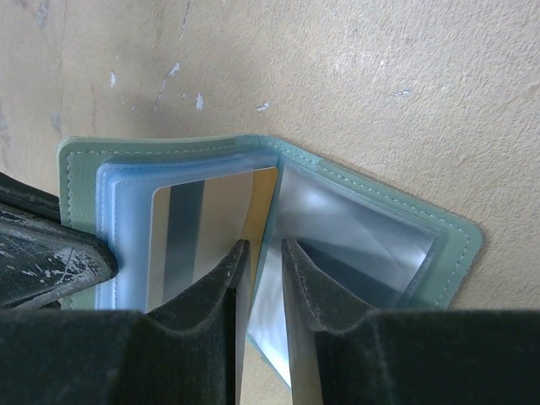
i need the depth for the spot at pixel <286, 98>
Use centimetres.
Roughly 13.9 centimetres.

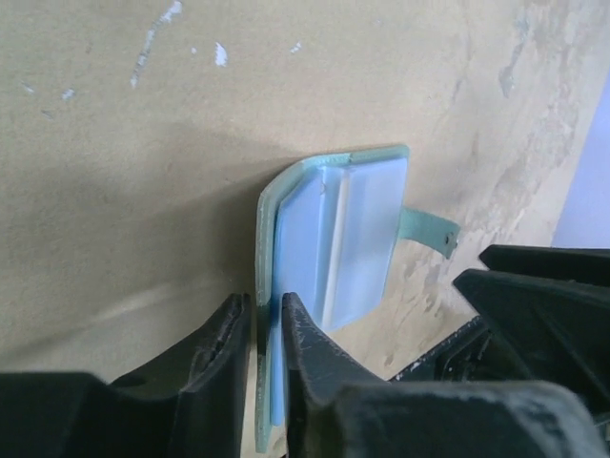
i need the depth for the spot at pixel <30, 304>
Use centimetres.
Roughly 12.0 centimetres.

